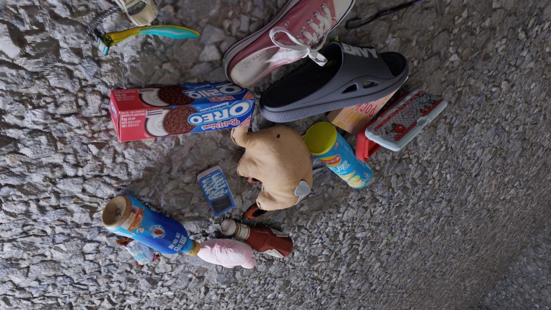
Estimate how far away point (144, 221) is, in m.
0.691
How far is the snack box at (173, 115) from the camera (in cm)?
59.4
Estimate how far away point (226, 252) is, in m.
0.836
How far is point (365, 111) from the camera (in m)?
0.766
